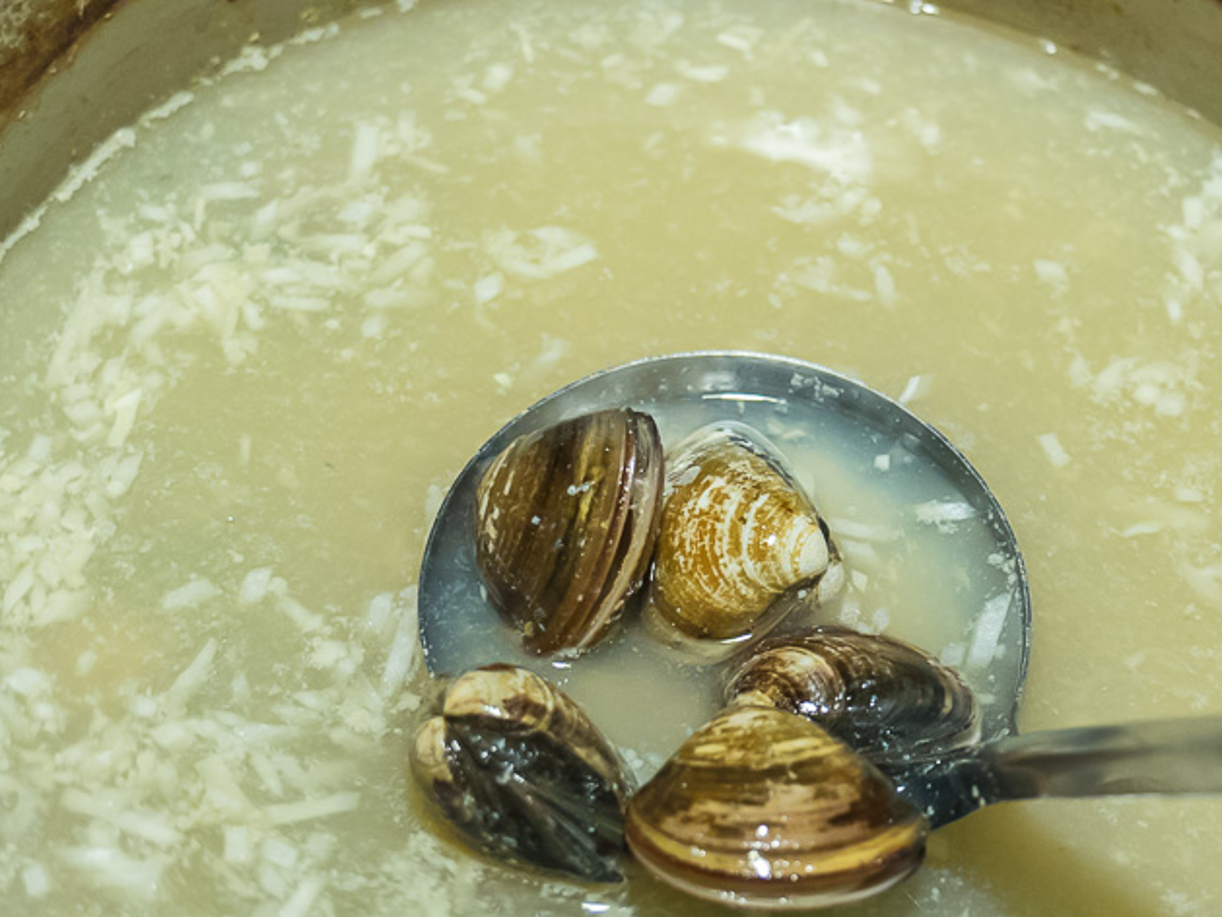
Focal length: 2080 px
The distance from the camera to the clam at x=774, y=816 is 27.5 centimetres.
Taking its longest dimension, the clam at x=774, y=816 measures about 3.9 centimetres.
